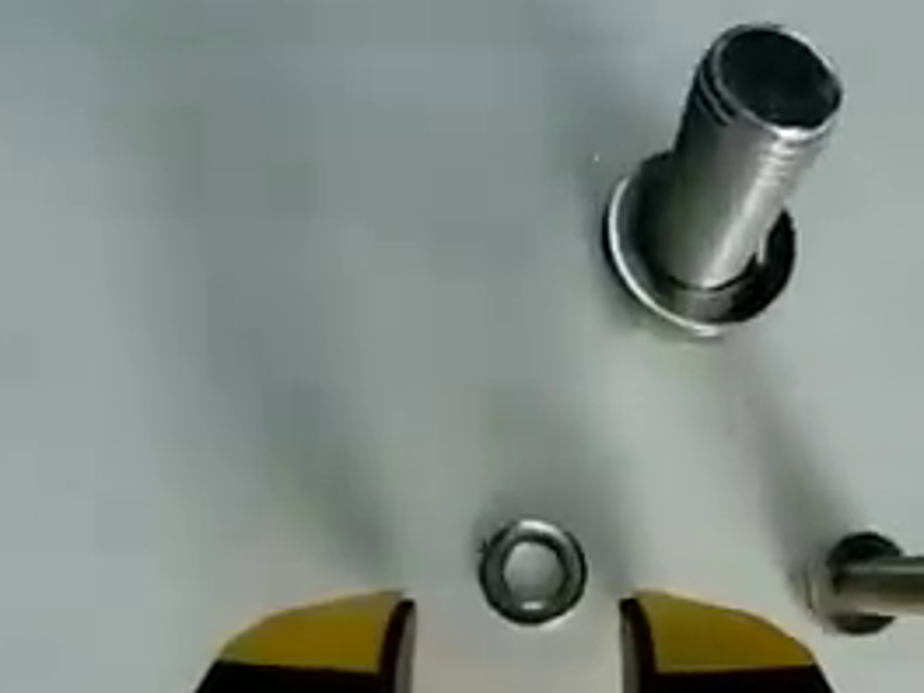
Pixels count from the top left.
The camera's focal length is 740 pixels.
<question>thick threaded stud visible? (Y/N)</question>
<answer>Y</answer>
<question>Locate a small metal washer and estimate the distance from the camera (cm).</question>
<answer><530, 568>, 12.8 cm</answer>
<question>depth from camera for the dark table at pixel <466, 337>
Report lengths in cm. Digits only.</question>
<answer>not in frame</answer>
